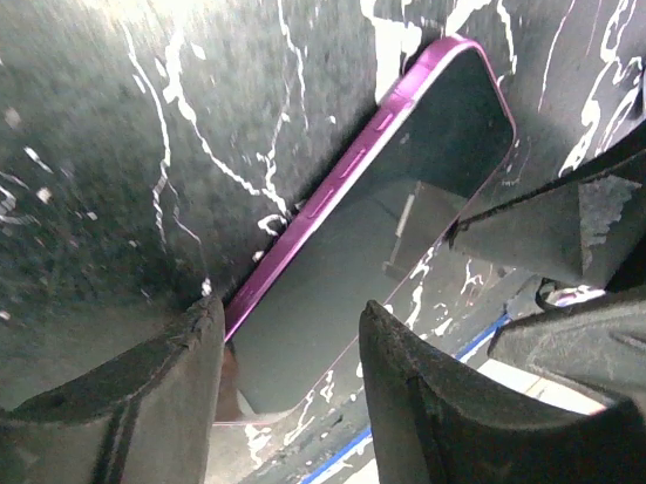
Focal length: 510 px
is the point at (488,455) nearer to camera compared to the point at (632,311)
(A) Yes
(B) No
A
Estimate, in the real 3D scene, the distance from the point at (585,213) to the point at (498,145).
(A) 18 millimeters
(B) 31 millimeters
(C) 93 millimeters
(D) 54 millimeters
D
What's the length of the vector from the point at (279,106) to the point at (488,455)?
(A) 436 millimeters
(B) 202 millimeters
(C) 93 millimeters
C
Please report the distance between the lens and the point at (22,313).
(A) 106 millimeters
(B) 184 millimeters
A
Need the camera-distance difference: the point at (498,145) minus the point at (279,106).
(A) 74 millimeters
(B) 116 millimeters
A
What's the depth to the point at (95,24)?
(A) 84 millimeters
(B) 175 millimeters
A
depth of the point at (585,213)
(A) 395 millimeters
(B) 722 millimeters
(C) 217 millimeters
C
